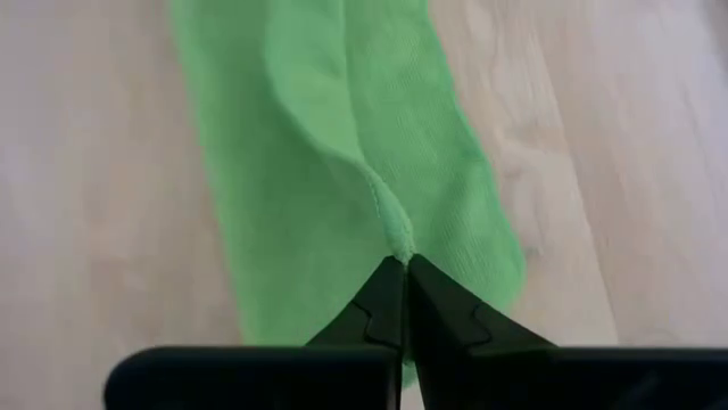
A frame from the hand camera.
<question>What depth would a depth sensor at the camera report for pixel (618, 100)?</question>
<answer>Somewhere near 0.244 m.</answer>
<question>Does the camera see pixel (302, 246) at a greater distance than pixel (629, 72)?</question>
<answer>no</answer>
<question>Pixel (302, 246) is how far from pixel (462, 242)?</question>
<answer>0.089 m</answer>
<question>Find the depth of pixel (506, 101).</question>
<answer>Somewhere near 0.234 m.</answer>
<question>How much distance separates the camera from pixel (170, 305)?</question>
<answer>0.189 m or so.</answer>
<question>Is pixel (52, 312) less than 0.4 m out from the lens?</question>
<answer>yes</answer>
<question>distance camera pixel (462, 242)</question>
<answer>Depth: 0.208 m.</answer>
